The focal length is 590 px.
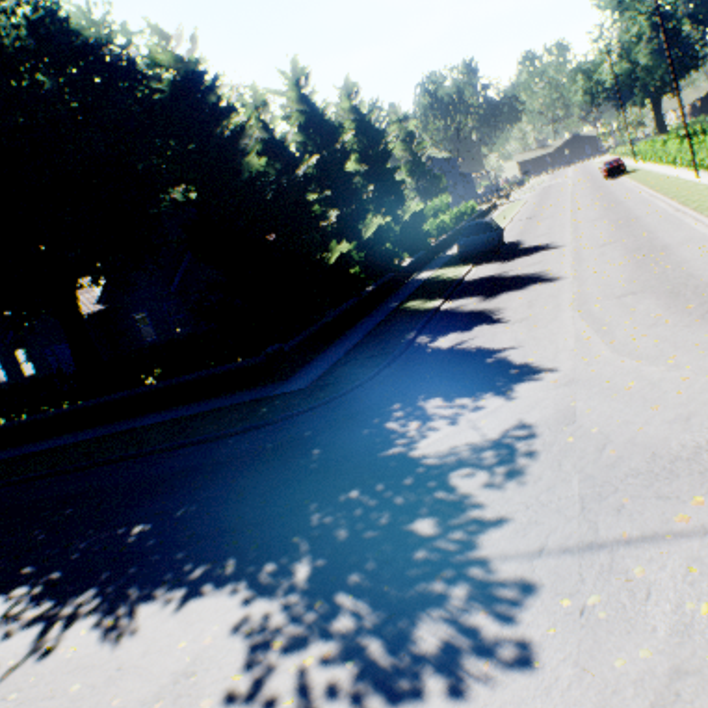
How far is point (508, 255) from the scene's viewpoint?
25.6 meters

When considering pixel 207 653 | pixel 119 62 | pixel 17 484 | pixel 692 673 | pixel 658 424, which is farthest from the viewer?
pixel 119 62

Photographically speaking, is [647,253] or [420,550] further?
[647,253]

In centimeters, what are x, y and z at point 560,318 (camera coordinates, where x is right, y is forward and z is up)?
(481, 1325, 85)

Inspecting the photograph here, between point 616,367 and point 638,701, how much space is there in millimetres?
6265

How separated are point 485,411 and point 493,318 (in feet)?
20.9

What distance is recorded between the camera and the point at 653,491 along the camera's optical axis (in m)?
6.03

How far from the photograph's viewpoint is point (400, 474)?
28.3ft

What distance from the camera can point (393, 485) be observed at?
27.5ft

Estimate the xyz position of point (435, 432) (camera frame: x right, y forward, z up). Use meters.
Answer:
(1.36, 9.60, -1.21)

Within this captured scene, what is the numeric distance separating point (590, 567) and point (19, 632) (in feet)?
23.5

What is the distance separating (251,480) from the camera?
10526 mm

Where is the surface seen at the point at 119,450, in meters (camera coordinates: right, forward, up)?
(-5.48, 15.37, -2.20)

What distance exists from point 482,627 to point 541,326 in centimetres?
909

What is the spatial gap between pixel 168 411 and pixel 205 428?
371 centimetres

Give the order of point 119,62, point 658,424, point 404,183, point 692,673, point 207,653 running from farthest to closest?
point 404,183 > point 119,62 > point 658,424 > point 207,653 > point 692,673

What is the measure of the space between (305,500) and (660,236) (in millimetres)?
15412

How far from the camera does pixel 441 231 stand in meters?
38.8

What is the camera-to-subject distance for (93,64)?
19097 mm

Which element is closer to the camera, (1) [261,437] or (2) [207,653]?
(2) [207,653]

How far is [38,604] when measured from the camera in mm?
9039

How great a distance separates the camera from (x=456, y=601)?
5.69m

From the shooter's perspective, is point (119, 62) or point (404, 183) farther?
point (404, 183)
